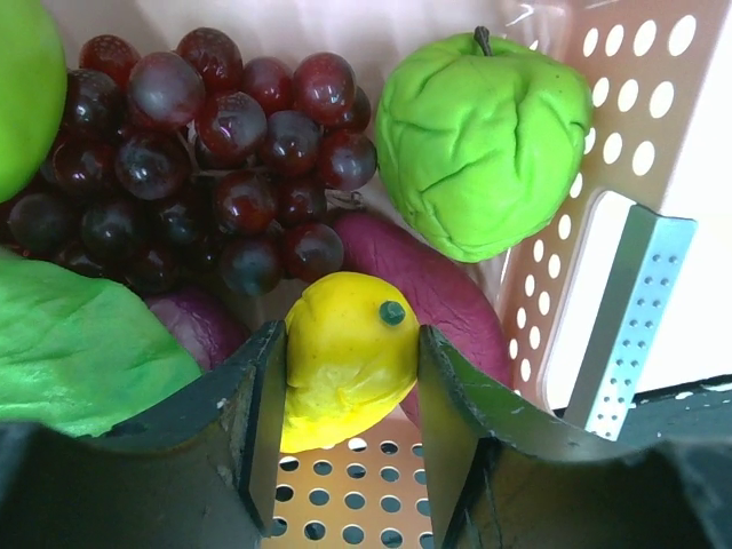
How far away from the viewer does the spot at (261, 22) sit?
0.182 m
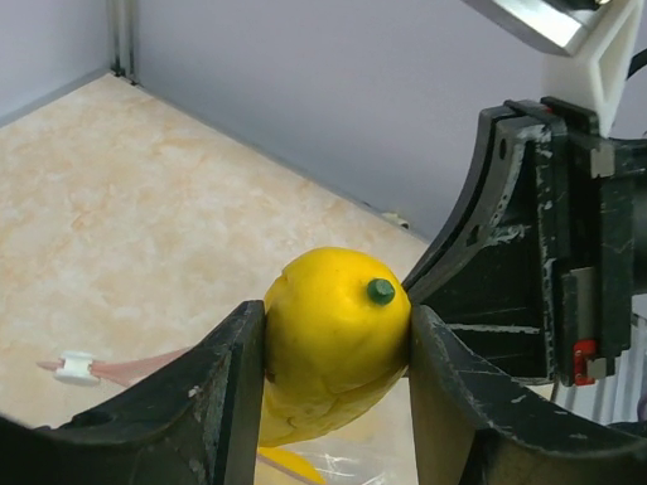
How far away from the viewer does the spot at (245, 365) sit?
0.117 m
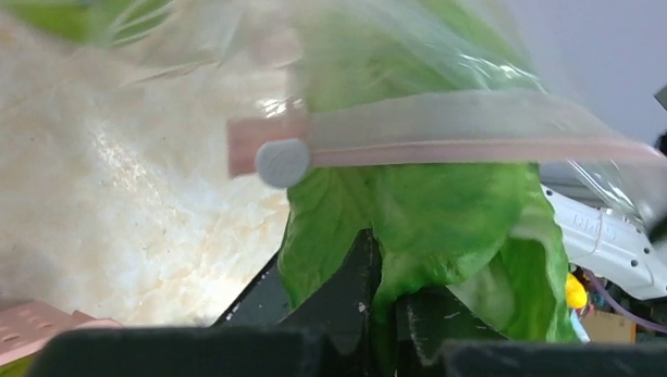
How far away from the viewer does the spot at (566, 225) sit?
0.434 m
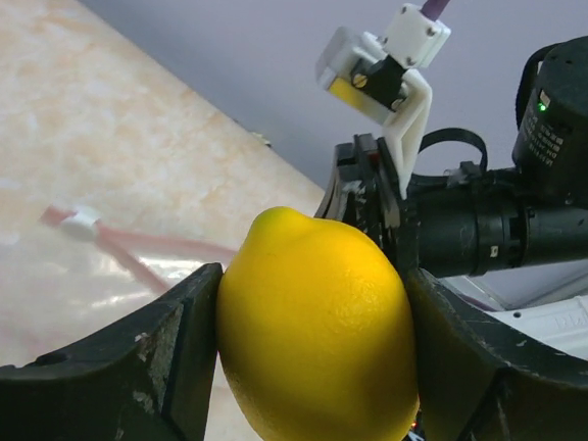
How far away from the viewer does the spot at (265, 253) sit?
0.125 m
